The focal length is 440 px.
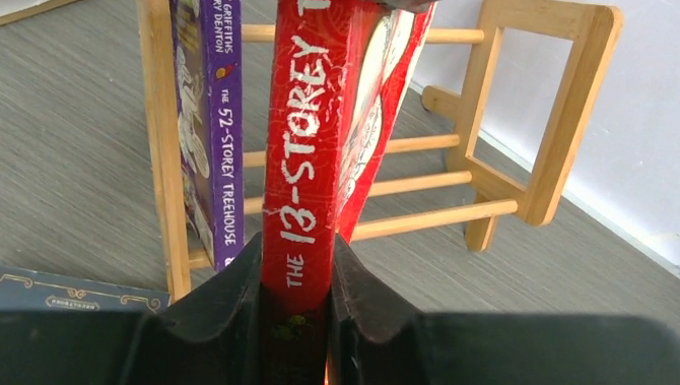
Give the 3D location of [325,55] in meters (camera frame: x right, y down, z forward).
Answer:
(-0.003, -0.026, 0.084)

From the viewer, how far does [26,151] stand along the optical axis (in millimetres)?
380

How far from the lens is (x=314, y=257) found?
3.78 inches

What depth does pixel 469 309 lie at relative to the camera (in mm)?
509

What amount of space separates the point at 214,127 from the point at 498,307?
0.411 metres

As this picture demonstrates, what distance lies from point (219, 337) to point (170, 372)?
2.1cm

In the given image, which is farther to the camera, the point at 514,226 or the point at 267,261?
the point at 514,226

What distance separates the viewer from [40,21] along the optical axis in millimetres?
422

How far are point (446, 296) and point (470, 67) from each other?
0.254 metres

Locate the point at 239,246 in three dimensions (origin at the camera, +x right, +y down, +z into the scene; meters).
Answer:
(-0.070, 0.037, 0.298)

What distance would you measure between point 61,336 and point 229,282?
6.5 cm

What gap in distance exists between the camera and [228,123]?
10.06 inches

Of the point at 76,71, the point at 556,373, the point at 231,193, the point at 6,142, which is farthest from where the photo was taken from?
the point at 76,71

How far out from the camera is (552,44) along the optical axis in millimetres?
486

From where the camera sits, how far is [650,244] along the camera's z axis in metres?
0.661

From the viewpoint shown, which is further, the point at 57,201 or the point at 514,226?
the point at 514,226

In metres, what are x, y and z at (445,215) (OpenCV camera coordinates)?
(0.097, 0.022, 0.419)

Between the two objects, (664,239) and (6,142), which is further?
(664,239)

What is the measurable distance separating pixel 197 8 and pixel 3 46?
1.004 feet

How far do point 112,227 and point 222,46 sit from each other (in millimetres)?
241

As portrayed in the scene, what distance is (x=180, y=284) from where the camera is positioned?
0.936 ft

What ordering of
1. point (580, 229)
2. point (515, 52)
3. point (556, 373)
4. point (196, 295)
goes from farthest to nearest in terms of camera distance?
point (580, 229) → point (515, 52) → point (196, 295) → point (556, 373)

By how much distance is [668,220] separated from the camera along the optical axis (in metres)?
0.623
